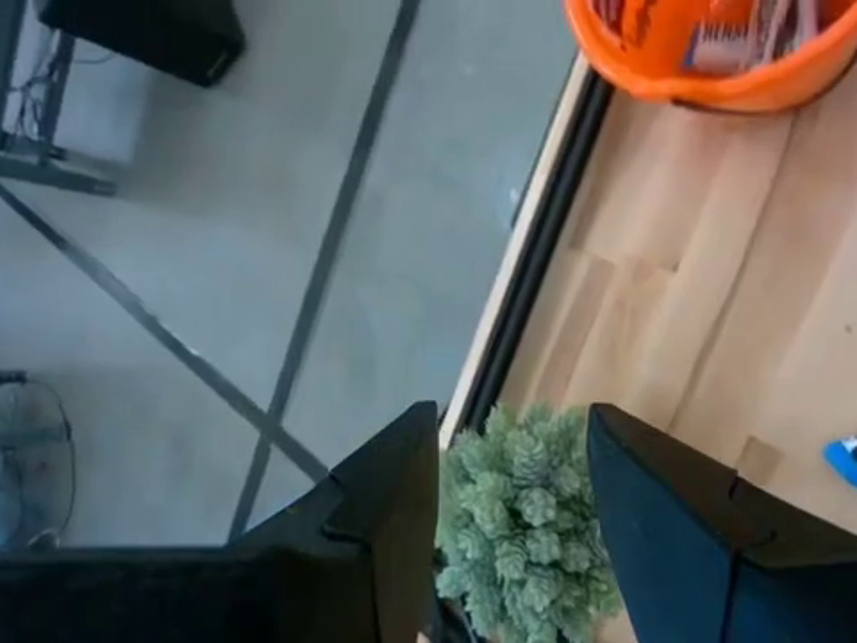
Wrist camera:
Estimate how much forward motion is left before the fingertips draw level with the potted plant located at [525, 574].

Around 16.4 centimetres to go.

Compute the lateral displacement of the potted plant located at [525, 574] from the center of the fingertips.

Probably 2.5 centimetres right.

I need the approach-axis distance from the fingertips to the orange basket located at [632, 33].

About 31.8 centimetres.

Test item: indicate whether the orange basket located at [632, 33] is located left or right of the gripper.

The orange basket located at [632, 33]? right.

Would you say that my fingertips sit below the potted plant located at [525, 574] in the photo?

No.

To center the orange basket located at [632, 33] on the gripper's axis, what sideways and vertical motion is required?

You'd move 9.9 centimetres right and 10.7 centimetres up.

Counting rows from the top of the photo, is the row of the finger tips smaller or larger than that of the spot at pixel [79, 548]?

The row number is smaller for the finger tips.

